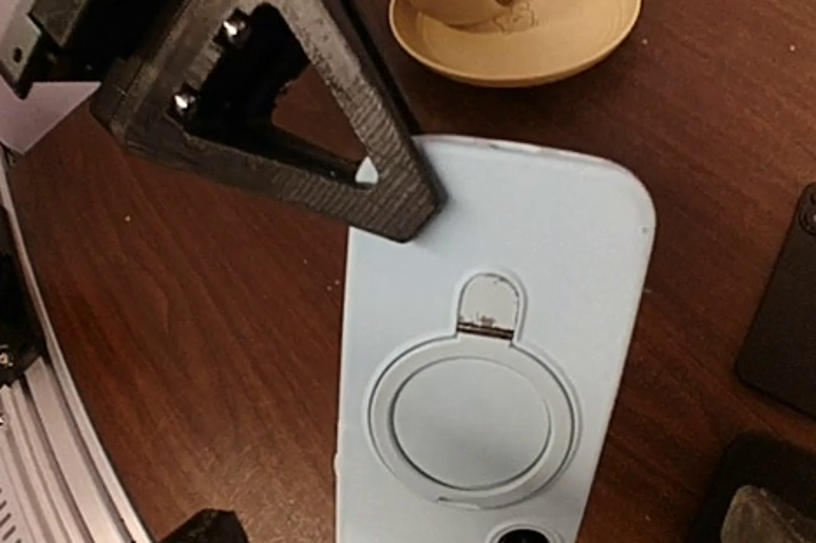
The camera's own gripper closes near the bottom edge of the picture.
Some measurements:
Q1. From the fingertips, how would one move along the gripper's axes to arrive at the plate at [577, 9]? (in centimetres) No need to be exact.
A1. Right 8 centimeters, up 6 centimeters, forward 42 centimeters.

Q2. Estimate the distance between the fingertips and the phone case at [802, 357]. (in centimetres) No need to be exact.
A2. 26 centimeters.

